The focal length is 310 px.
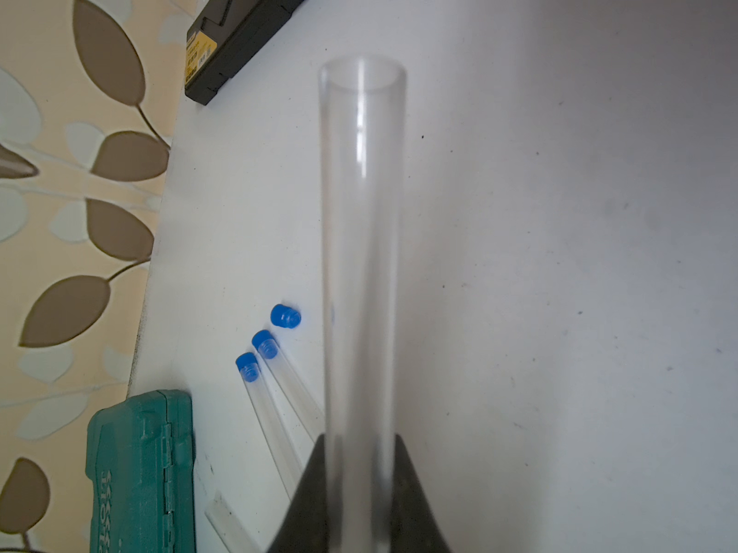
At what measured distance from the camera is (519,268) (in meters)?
0.148

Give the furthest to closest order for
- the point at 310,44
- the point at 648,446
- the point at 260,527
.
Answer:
the point at 310,44, the point at 260,527, the point at 648,446

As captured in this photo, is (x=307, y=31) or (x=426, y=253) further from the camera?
(x=307, y=31)

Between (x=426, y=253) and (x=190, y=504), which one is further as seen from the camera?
(x=190, y=504)

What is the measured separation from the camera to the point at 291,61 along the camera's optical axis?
28.0cm

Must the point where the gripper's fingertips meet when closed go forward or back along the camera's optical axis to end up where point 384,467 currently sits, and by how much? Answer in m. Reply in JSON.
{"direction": "back", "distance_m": 0.018}

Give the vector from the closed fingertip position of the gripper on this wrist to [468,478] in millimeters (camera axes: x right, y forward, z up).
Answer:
(51, 58, -43)

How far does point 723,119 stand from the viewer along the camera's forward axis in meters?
0.112

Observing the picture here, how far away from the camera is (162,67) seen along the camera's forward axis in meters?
0.455

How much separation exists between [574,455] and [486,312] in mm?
63

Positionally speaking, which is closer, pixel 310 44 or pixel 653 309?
pixel 653 309

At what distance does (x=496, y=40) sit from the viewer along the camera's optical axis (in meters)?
0.165

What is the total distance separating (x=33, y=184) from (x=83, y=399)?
29.1cm

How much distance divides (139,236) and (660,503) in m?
0.595

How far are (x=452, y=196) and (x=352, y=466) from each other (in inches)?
5.38

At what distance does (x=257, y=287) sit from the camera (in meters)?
0.277

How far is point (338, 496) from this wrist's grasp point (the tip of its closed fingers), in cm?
2.7

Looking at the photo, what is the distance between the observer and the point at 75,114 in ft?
1.293

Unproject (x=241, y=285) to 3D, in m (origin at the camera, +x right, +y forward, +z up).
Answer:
(-0.123, 0.293, -0.008)

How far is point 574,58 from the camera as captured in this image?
5.60 inches

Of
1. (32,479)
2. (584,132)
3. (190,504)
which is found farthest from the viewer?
(32,479)

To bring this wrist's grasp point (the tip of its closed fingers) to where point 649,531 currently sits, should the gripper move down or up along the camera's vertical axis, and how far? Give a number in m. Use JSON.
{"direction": "down", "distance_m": 0.036}

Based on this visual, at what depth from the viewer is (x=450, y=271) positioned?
0.168 m

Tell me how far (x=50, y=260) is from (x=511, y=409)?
558 mm

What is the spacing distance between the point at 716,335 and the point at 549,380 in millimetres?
54

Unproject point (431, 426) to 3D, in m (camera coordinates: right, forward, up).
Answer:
(0.033, 0.167, -0.075)

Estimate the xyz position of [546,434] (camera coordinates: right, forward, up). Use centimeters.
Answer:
(7.6, 13.5, -6.4)
